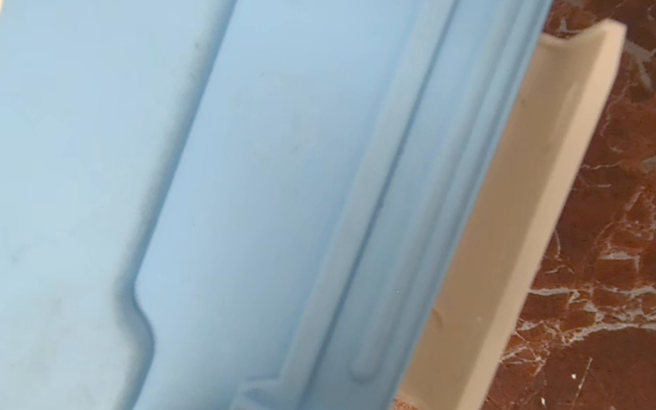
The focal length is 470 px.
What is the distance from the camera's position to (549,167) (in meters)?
0.116

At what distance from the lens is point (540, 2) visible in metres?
0.091

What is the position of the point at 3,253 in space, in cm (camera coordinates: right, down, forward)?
(-7.2, 1.0, 9.6)

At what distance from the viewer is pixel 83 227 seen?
9.6cm

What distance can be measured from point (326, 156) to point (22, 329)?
7.3 cm

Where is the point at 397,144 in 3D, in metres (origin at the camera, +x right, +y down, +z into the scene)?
(0.012, -0.010, 0.092)

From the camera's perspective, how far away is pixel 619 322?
253 millimetres

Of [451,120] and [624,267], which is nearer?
[451,120]

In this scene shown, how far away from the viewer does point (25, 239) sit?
0.316ft

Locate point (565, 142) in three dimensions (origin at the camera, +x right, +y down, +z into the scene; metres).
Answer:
(0.052, -0.013, 0.116)

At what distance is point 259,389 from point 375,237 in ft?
0.113

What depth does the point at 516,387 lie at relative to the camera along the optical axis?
0.255 meters

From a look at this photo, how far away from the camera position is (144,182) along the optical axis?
95 mm

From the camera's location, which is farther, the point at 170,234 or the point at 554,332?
the point at 554,332

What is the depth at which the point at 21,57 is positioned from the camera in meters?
0.101

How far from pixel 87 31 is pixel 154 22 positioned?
16 millimetres

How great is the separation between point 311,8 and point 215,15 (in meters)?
0.020

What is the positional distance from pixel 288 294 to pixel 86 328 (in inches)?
1.69

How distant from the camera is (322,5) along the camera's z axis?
3.70 inches

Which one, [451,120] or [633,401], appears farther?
[633,401]

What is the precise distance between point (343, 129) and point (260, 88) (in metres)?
0.018
